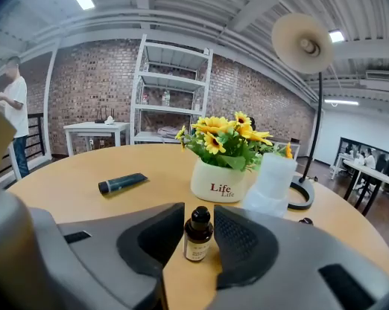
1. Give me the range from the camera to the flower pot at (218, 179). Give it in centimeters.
20.8 centimeters
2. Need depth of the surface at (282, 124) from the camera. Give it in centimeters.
284.7 centimeters
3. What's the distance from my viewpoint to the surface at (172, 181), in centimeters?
28.8 centimeters
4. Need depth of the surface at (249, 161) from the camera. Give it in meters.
0.192 meters
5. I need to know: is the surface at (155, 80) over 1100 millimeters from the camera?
yes
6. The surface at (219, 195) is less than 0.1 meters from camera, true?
no
